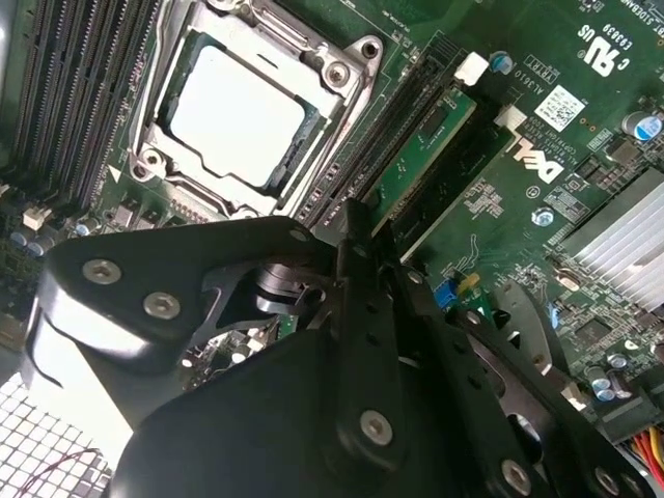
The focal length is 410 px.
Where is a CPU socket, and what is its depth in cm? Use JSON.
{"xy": [252, 101], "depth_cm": 15.0}
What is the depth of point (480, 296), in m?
0.163
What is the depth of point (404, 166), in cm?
15.2
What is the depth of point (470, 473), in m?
0.066
